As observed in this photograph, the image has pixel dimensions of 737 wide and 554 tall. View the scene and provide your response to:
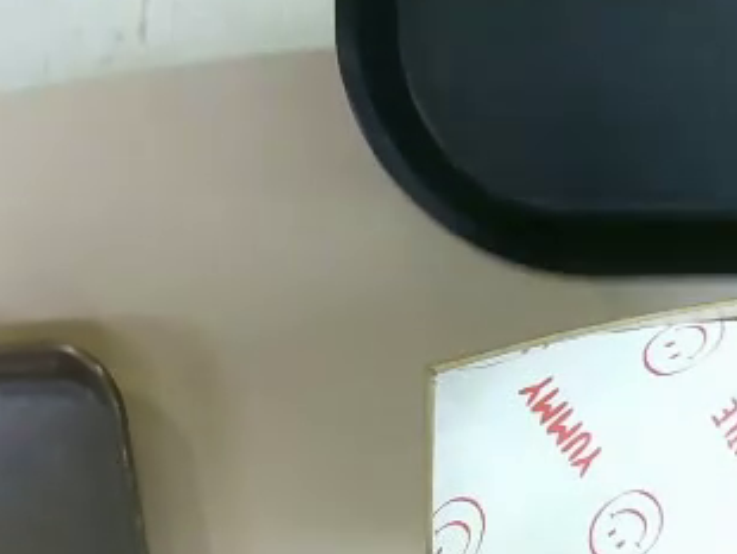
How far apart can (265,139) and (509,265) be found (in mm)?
108

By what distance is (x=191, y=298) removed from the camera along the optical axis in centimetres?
34.7

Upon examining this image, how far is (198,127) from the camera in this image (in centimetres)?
34.0

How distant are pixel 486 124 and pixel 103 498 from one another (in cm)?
22.5

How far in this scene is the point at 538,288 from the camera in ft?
1.086

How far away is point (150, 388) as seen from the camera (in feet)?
1.161

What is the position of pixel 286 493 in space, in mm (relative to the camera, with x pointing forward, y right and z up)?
(352, -35, -90)

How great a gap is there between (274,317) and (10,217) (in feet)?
0.413

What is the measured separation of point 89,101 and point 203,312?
0.102 meters

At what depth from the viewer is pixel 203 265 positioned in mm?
346

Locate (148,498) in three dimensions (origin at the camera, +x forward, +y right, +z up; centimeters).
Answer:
(36.0, -9.7, -9.4)

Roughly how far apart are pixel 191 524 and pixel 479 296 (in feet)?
0.518

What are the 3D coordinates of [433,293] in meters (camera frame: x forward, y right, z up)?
(0.336, 0.025, -0.006)

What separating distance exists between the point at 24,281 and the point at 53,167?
0.165 feet

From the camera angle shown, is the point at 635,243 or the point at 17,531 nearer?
the point at 635,243

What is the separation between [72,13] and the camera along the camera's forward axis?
0.342 m

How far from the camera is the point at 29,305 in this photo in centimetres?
35.6

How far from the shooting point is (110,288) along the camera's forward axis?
0.351 metres

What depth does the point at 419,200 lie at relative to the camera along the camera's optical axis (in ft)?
1.073

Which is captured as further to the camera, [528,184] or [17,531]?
[17,531]

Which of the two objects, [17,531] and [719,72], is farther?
[17,531]
